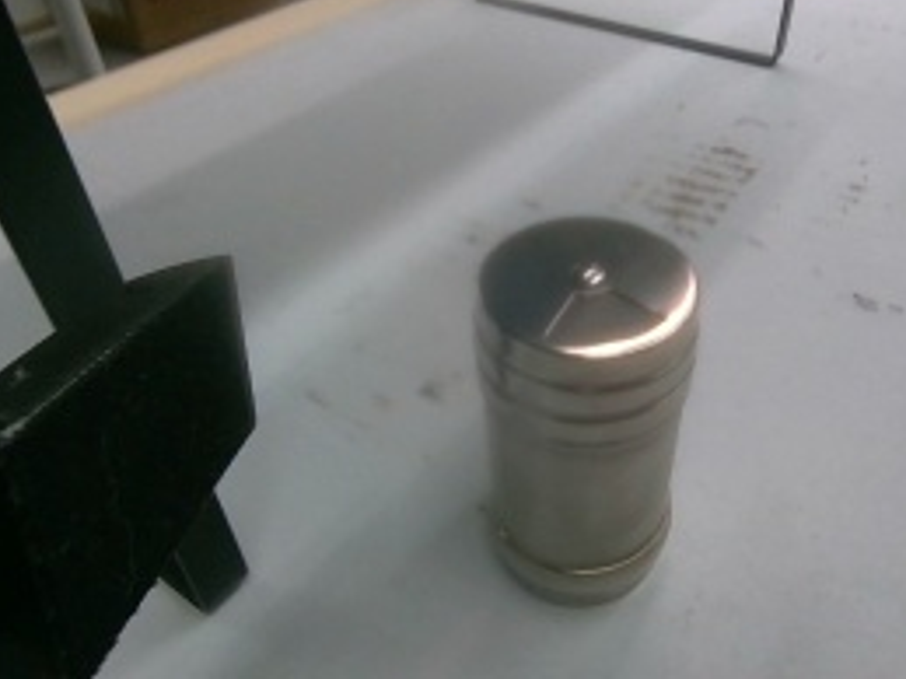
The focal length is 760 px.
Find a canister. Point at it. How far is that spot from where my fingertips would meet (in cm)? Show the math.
Where the fingertips would meet: at (597, 310), depth ≈ 11.4 cm
Canister: at (585, 404), depth ≈ 12.8 cm
Ahead = object depth − fingertip depth = 12.8 − 11.4 = 1.4 cm
Right of the fingertips ≈ -0.1 cm
Down from the fingertips ≈ 1.7 cm
Total distance = √(ahead² + right² + down²) = √(1.4² + (-0.1)² + 1.7²) = 2.2 cm
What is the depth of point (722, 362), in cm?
23.0
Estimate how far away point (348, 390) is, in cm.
22.2
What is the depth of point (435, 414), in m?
0.215
